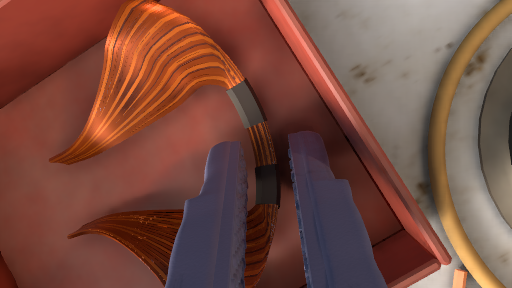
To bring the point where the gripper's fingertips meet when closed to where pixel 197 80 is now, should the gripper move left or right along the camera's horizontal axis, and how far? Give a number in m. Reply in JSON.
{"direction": "left", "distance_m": 0.025}

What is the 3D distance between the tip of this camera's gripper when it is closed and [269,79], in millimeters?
32

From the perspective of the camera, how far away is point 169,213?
168 mm

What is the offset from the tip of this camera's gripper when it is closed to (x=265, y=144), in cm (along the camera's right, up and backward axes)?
(-0.1, 0.5, -0.5)

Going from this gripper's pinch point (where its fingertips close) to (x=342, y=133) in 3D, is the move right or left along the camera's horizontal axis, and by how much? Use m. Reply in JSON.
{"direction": "right", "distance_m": 0.028}

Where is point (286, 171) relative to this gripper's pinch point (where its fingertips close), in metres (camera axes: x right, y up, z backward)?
(0.007, -0.005, -0.011)

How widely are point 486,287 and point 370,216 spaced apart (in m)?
0.045

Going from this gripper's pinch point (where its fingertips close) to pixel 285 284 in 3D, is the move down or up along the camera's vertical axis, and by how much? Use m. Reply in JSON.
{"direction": "down", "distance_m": 0.047}

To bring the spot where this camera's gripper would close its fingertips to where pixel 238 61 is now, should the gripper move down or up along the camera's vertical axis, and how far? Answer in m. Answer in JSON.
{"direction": "up", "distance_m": 0.037}

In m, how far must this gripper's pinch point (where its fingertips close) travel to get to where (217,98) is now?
0.033

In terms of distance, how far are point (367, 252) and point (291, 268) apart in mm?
82

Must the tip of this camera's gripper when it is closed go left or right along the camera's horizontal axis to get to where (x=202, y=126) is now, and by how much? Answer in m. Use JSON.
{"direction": "left", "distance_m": 0.025}

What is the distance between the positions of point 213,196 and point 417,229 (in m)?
0.055

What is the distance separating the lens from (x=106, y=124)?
0.549 feet

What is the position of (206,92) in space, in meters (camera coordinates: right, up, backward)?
(-0.019, 0.020, -0.185)

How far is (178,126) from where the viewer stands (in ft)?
0.611

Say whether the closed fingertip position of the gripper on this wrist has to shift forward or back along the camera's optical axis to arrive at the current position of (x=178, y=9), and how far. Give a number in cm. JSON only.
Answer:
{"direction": "forward", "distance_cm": 2.0}

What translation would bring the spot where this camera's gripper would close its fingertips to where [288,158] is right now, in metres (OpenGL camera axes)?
(0.008, 0.000, -0.011)

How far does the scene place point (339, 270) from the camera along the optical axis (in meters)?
0.095

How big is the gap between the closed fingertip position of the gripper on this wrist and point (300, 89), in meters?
0.031
